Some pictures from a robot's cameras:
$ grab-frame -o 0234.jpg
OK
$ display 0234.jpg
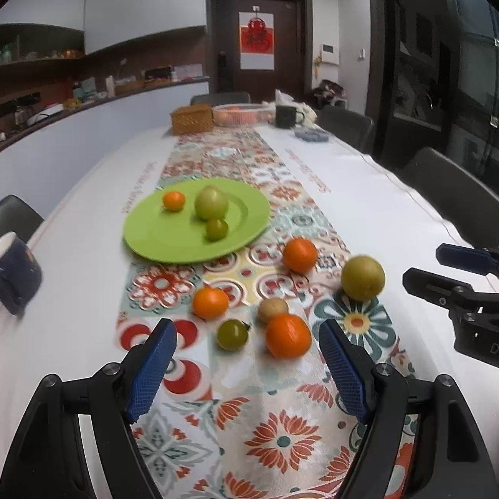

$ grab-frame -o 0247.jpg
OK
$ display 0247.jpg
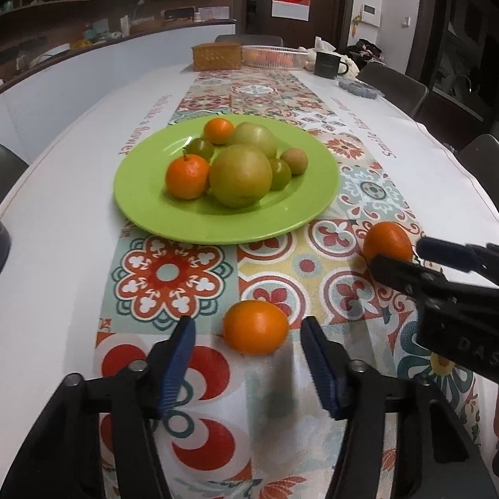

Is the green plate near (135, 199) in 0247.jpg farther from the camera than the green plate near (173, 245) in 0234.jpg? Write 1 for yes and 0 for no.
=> 0
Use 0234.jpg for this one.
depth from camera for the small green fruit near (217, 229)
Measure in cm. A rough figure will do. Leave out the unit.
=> 29
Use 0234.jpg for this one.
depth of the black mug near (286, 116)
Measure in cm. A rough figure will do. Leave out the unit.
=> 78
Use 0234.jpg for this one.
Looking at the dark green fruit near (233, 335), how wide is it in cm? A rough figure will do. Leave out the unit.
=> 3
